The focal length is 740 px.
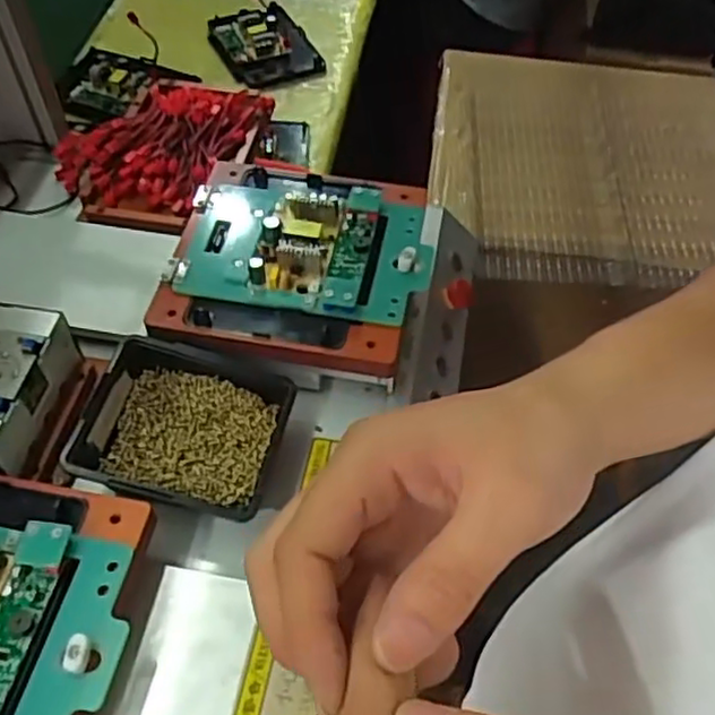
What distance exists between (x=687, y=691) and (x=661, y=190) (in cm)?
78.4

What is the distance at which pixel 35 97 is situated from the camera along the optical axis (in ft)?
2.411

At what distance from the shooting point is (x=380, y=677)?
0.712 feet

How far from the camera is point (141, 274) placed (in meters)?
0.654

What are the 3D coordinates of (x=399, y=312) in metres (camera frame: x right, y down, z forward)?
(0.033, -0.035, 0.577)

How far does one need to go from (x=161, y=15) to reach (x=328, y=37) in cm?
30.3

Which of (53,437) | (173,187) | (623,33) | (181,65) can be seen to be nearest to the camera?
(53,437)

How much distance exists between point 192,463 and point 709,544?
363mm

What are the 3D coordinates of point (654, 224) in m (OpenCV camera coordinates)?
(0.360, -0.161, 0.894)

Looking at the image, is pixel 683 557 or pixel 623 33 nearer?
pixel 683 557

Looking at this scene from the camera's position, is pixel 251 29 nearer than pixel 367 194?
No

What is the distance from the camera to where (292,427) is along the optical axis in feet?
1.973

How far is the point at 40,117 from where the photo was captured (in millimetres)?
751

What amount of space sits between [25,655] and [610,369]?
0.359m

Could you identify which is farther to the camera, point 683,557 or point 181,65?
point 181,65

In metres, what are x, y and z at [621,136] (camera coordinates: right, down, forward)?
(0.348, -0.292, 0.973)

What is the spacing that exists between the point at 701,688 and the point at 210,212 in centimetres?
51.6

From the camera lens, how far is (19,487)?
49.2 cm

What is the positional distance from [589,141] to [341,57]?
41.0cm

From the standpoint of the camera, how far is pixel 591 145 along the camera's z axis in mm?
965

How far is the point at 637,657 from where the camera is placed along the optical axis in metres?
0.295

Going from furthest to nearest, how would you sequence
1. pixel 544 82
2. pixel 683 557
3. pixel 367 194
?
pixel 544 82
pixel 367 194
pixel 683 557

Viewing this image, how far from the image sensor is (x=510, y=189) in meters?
0.902
